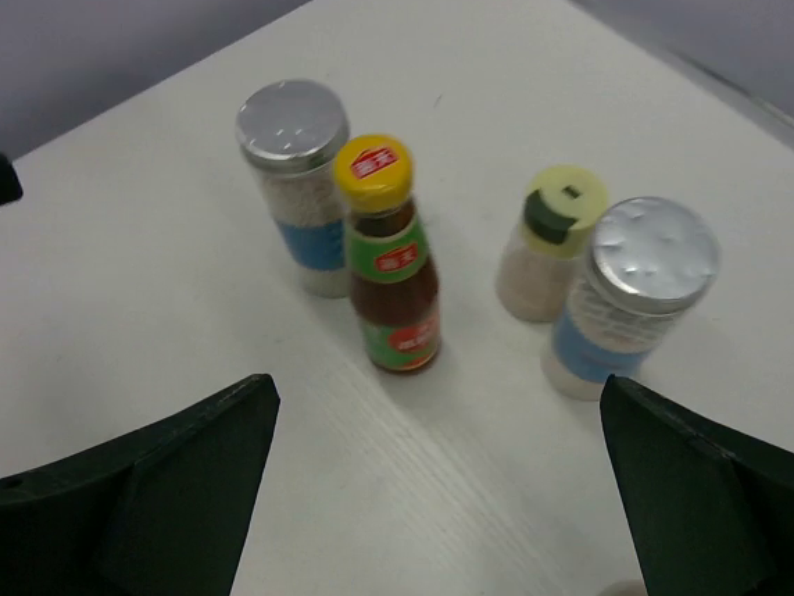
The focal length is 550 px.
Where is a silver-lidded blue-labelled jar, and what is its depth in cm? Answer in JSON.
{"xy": [293, 128], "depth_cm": 27.6}
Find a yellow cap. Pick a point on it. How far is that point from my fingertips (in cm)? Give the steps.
Where the fingertips would meet: at (435, 387), depth: about 14.9 cm
Yellow cap: at (374, 166), depth: about 21.5 cm
Forward = object depth - fingertip depth = 21.5 - 14.9 = 6.6 cm
Right of the fingertips: about -2.4 cm
Down from the fingertips: about -7.8 cm
Distance = sqrt(forward^2 + right^2 + down^2) = sqrt(6.6^2 + (-2.4)^2 + (-7.8)^2) = 10.5 cm
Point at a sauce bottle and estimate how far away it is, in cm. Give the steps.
Pixel: (394, 285)
Opposite edges: (346, 259), (428, 248)
Size in the image = sqrt((428 - 346)^2 + (259 - 248)^2) = 83 px
Physical size: about 3.9 cm
Distance = focal length * physical size / size in the image = 550 * 3.9 / 83 = 25.8 cm
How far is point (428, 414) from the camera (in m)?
0.36
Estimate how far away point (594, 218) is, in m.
0.30
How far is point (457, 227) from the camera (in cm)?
42.6
